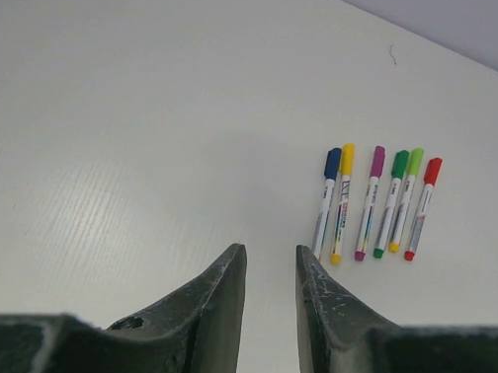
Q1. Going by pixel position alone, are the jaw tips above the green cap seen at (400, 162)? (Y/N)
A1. N.

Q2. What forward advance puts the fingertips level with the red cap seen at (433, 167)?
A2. The red cap seen at (433, 167): 26.2 cm.

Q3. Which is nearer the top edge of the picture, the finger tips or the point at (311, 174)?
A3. The point at (311, 174) is nearer the top of the picture than the finger tips.

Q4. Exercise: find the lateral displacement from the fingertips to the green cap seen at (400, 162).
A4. Maybe 13.0 cm right.

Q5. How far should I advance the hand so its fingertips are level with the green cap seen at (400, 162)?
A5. That'd be 25.6 cm.

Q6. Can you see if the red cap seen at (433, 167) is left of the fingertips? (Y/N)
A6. N

